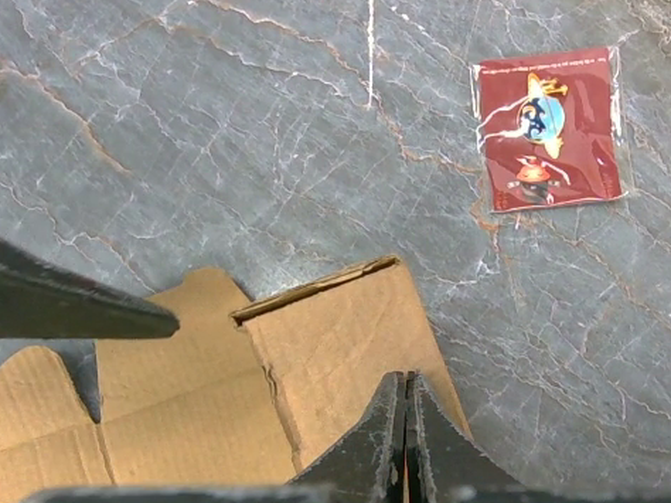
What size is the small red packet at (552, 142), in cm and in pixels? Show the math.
Actual size ≈ 6.9 cm
Edges: (543, 56), (560, 206)
Size in the image = √((560 − 543)² + (206 − 56)²) = 151 px
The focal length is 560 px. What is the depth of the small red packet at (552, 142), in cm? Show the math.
Depth = focal length × actual size / size in the image = 560 × 6.9 / 151 = 25.6 cm
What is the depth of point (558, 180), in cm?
25.2
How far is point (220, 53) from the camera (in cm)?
26.2
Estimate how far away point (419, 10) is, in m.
0.266
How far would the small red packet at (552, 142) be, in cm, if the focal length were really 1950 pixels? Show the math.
Depth = focal length × actual size / size in the image = 1950 × 6.9 / 151 = 89.1 cm
